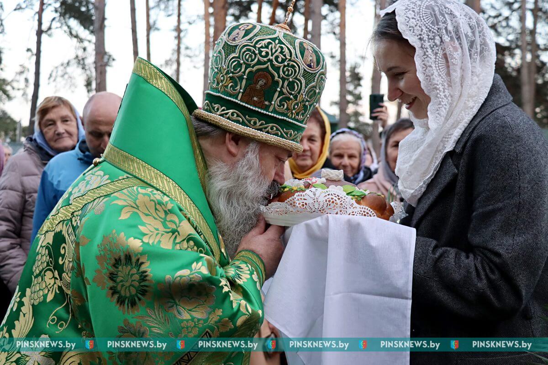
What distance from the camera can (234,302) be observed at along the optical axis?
1808 mm

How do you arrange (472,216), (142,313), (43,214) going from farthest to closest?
(43,214)
(472,216)
(142,313)

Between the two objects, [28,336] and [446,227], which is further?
[446,227]

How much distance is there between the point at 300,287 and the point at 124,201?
0.81 metres

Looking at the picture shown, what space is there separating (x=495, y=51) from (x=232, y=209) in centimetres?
134

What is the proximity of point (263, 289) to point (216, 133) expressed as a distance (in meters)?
0.89

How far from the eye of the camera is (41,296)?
6.30ft

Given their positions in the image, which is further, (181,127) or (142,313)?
(181,127)

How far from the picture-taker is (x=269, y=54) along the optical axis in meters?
2.23

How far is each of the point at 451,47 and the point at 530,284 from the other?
1.01 m

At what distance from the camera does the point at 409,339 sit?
2145 mm

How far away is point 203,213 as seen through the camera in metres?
2.06

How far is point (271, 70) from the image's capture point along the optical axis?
2248mm

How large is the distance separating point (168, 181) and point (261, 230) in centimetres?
54

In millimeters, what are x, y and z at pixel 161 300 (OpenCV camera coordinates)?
(-354, 373, 1729)

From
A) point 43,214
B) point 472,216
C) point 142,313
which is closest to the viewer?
point 142,313

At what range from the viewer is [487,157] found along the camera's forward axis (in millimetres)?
2070

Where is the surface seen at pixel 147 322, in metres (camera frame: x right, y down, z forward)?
(-0.40, 0.44, 1.72)

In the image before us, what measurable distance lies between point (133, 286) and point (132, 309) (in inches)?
2.9

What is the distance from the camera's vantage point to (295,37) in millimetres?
2334

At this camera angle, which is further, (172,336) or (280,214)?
(280,214)

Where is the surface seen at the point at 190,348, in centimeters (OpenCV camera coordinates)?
(-27, 54, 178)

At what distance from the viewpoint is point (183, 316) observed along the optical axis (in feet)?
5.74
